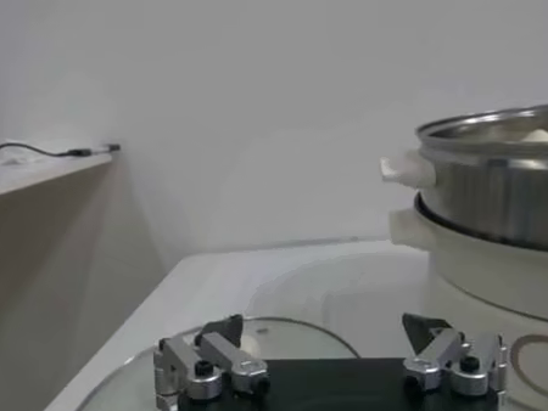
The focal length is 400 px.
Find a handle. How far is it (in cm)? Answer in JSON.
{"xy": [406, 169], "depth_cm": 35.1}
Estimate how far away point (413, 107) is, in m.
0.655
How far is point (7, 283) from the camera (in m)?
0.829
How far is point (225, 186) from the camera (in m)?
0.727
